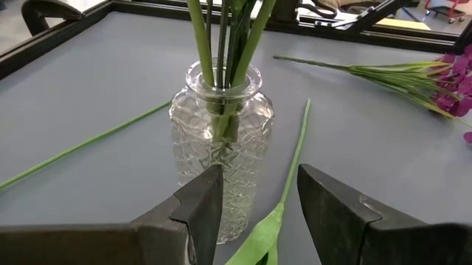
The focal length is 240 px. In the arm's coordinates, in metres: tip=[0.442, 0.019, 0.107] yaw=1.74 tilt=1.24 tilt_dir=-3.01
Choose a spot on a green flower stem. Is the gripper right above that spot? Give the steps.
Green flower stem: at (116, 129)
Going straight down, the gripper lands at: (245, 250)
Error right in the picture ≈ -0.139 m
Error up in the picture ≈ 0.136 m
Picture right, in the arm's axes = (cos(yaw), sin(yaw)) = (cos(1.74), sin(1.74)) = (-0.168, 0.986)
Picture up, in the arm's axes = (-sin(yaw), cos(yaw)) = (-0.986, -0.168)
Move = error right × picture right + error up × picture up = -0.139 × (-0.168, 0.986) + 0.136 × (-0.986, -0.168) = (-0.111, -0.160) m
Target = tip + move = (0.442, 0.019) + (-0.111, -0.160) = (0.331, -0.141) m
Distance to move = √((-0.111)² + (-0.160)²) = 0.195 m
Lined up (within 0.02 m)? 0.195 ≥ 0.02, so no
